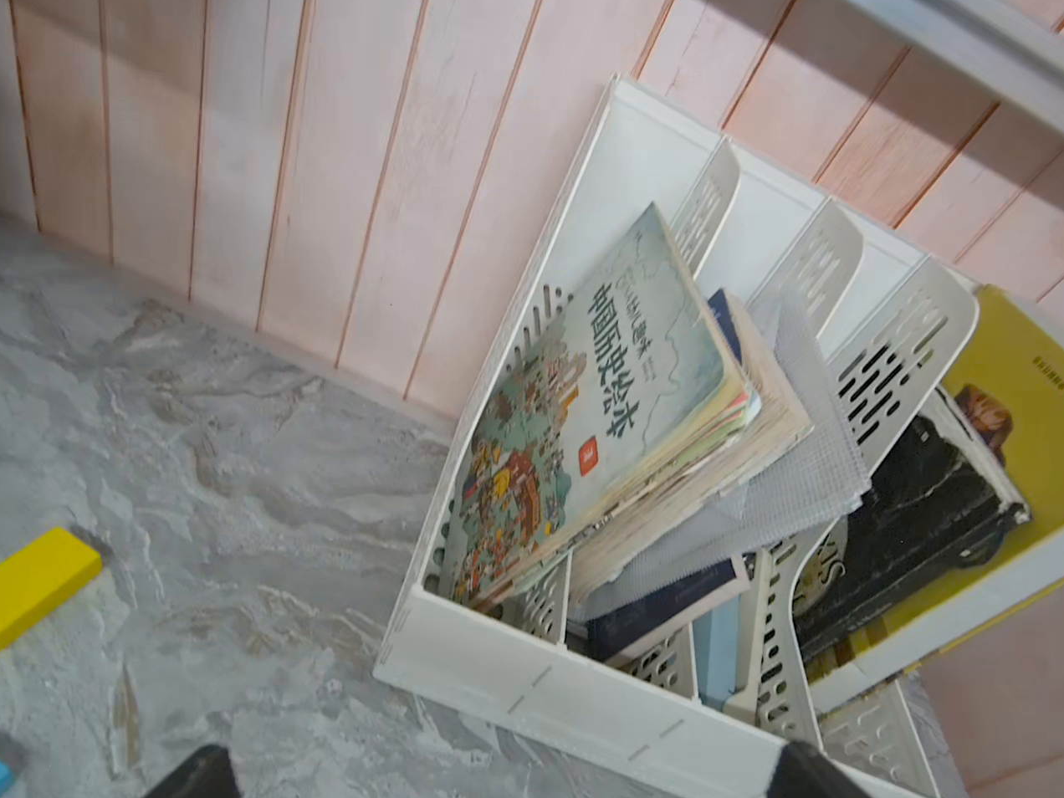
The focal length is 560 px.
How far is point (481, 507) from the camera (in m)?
0.389
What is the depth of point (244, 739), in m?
0.295
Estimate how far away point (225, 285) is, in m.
0.525
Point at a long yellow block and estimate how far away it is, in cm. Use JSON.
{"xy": [35, 580], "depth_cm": 29.5}
